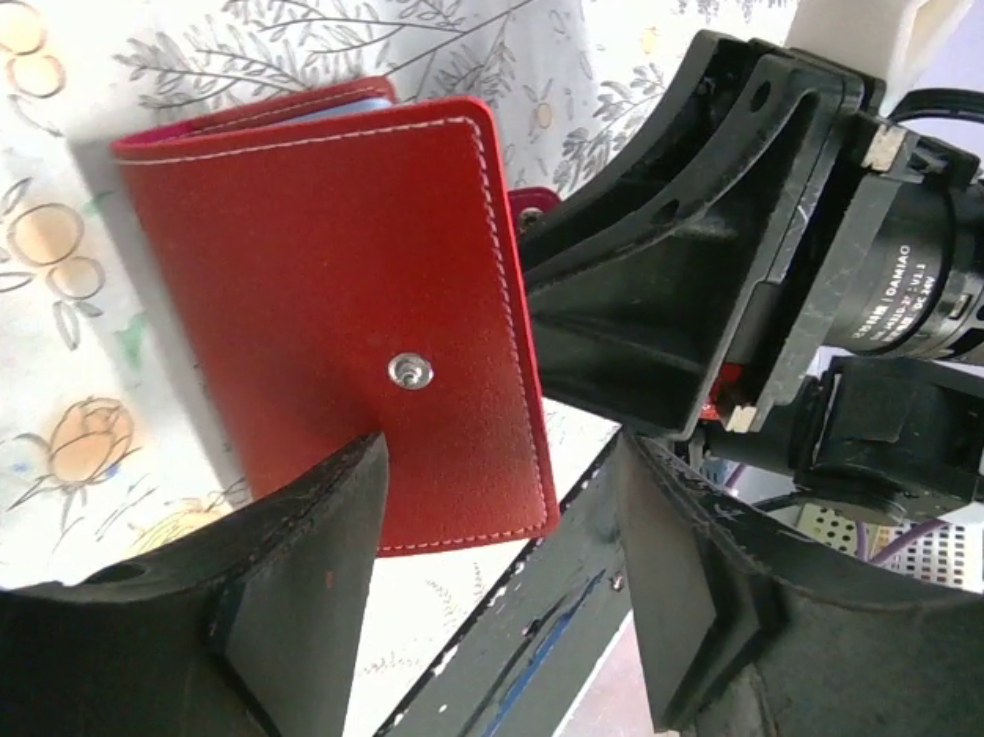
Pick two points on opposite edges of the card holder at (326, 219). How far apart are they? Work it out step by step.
True size ~ 11.5 cm
Opposite edges: (315, 91), (420, 552)
Size in pixels = sqrt((420 - 315)**2 + (552 - 91)**2) = 473 px
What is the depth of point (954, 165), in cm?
18.2
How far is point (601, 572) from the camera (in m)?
0.36
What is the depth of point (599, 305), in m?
0.19
